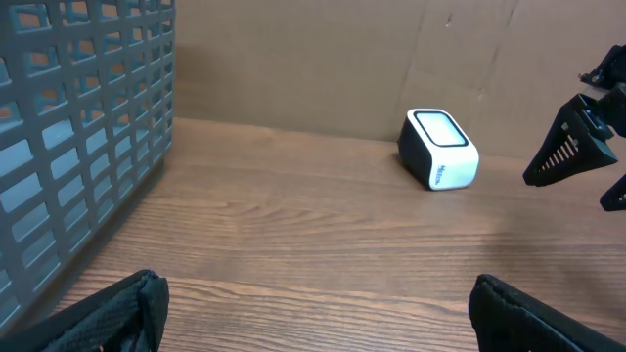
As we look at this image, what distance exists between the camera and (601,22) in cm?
51.3

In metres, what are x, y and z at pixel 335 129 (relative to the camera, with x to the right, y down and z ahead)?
(0.041, -0.094, 0.625)

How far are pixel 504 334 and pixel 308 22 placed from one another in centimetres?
54.5

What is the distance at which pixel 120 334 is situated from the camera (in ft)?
0.256

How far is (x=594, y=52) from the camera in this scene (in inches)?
21.10

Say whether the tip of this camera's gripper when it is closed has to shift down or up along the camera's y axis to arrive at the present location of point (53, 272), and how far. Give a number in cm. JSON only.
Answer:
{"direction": "down", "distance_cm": 3.5}

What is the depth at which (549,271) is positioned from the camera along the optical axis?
1.188ft

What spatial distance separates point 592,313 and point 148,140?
49.6 centimetres

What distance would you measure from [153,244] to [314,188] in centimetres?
21.6

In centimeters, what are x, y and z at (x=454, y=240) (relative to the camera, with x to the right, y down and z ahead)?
(17.2, 7.7, 38.9)

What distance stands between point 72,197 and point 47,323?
8.36 inches

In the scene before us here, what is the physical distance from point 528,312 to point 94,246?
1.127 ft

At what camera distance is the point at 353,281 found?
0.315m

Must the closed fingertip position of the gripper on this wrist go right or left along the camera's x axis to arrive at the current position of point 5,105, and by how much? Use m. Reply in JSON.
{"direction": "left", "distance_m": 0.162}

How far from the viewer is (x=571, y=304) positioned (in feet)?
1.058

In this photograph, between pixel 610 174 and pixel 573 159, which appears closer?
pixel 573 159

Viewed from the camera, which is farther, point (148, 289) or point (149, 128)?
point (149, 128)

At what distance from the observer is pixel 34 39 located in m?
0.175

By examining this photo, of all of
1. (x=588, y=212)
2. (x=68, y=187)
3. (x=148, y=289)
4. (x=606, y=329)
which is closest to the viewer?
(x=148, y=289)

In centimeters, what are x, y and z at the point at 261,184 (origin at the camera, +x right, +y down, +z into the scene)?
(-7.4, 0.9, 44.4)

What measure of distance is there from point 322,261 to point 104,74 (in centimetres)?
25.5

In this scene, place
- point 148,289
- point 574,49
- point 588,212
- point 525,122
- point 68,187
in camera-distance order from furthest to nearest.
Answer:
point 525,122, point 574,49, point 588,212, point 68,187, point 148,289

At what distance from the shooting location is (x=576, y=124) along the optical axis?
0.269m

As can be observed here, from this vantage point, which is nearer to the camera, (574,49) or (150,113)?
(150,113)

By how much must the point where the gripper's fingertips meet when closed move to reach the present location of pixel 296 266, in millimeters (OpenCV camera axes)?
(-17, 56, 227)

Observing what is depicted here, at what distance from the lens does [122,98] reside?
293mm

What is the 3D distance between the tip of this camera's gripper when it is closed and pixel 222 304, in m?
0.210
